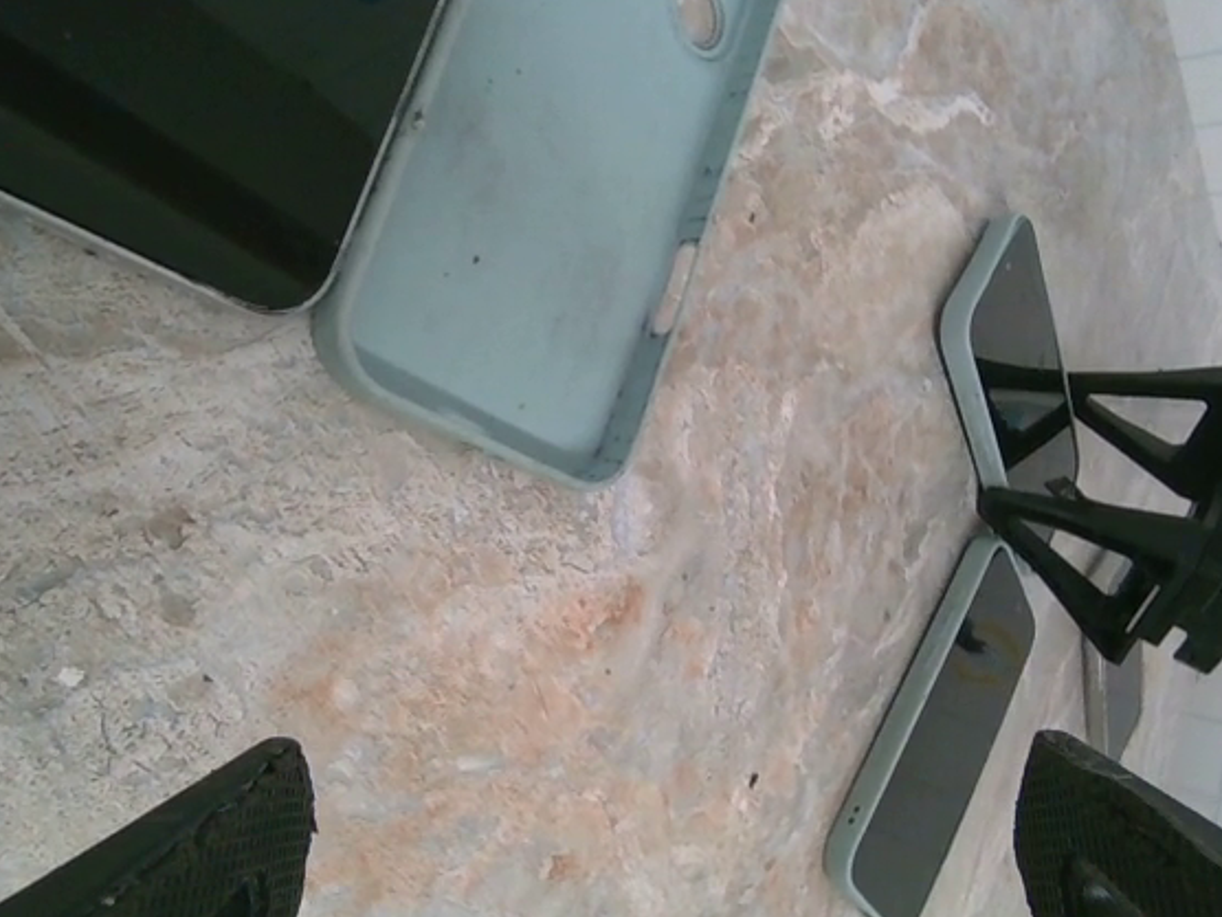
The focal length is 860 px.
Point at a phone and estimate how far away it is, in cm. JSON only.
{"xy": [911, 790], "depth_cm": 31.0}
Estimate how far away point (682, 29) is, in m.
0.200
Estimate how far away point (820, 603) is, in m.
0.272
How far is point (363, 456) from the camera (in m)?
0.154
